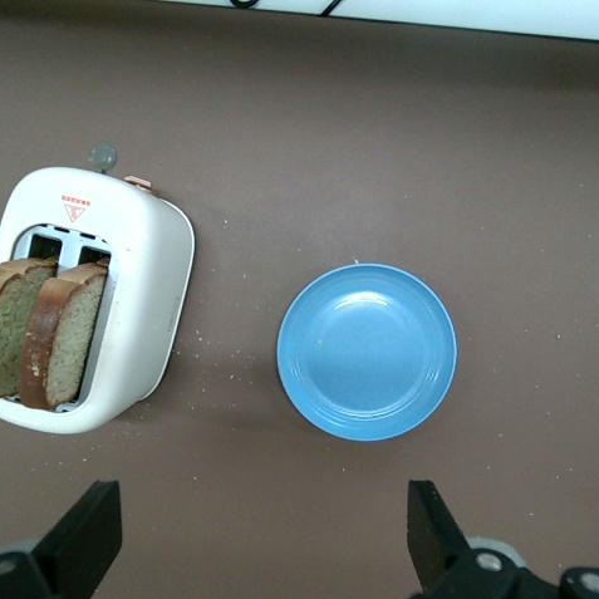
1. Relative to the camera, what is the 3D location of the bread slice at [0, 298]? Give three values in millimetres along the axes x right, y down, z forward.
(-208, -6, 339)
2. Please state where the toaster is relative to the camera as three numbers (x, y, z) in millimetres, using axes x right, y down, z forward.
(-173, -73, 391)
